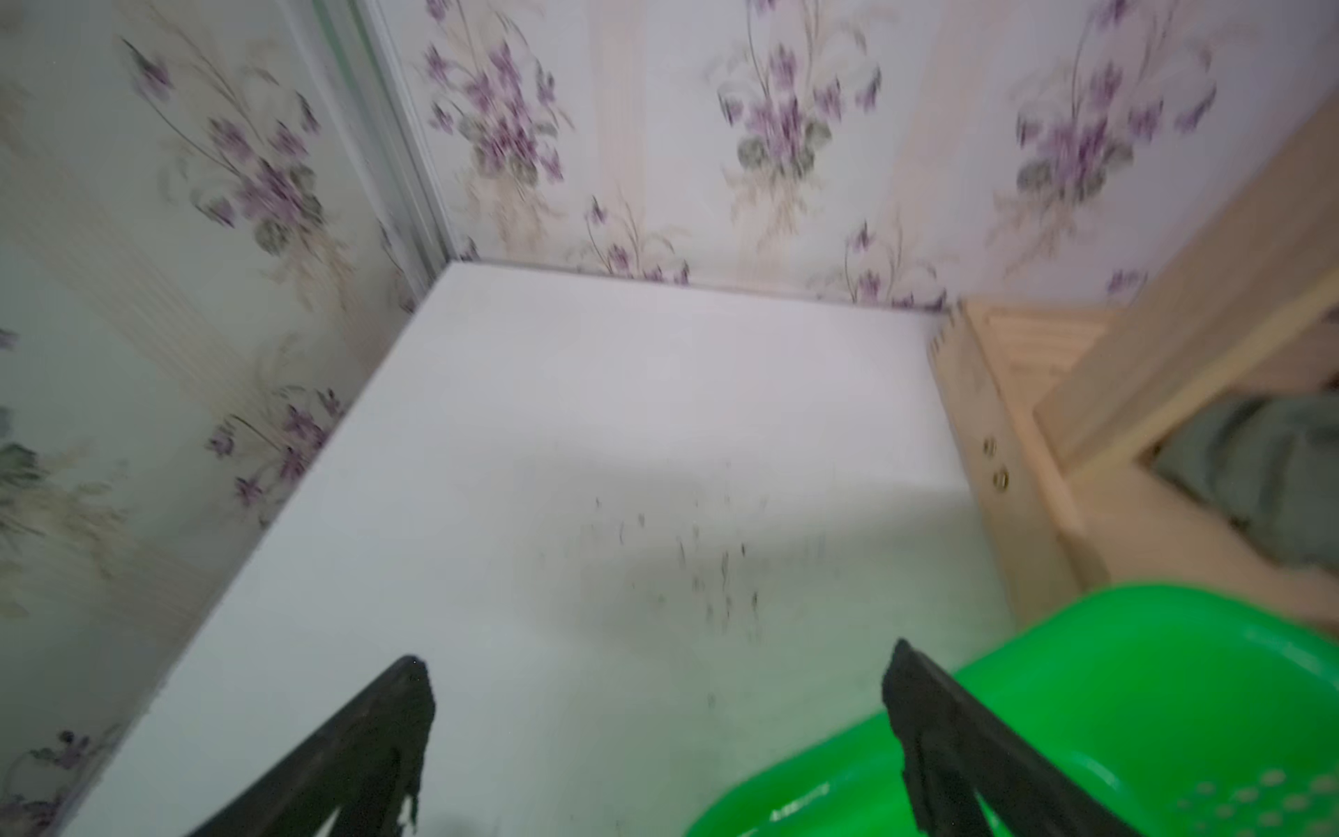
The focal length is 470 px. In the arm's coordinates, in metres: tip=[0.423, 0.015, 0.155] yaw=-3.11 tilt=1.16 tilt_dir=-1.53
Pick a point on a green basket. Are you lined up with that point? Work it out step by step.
Green basket: at (1169, 692)
Going straight down, the gripper lands at: (673, 764)
Offset right in the image ≈ 0.191 m
Offset up in the image ≈ 0.016 m
Image right, in the arm's axes = (cos(yaw), sin(yaw)) = (cos(-3.11), sin(-3.11)) = (-1.000, -0.032)
Image up, in the arm's axes = (-sin(yaw), cos(yaw)) = (0.032, -1.000)
Move = offset right × image right + offset up × image up = 0.191 × (-1.000, -0.032) + 0.016 × (0.032, -1.000) = (-0.190, -0.022) m
Target = tip + move = (0.423, 0.015) + (-0.190, -0.022) = (0.233, -0.007) m
Length of the move = √((-0.190)² + (-0.022)²) = 0.191 m
Lined up (within 0.02 m)? 0.191 ≥ 0.02, so no
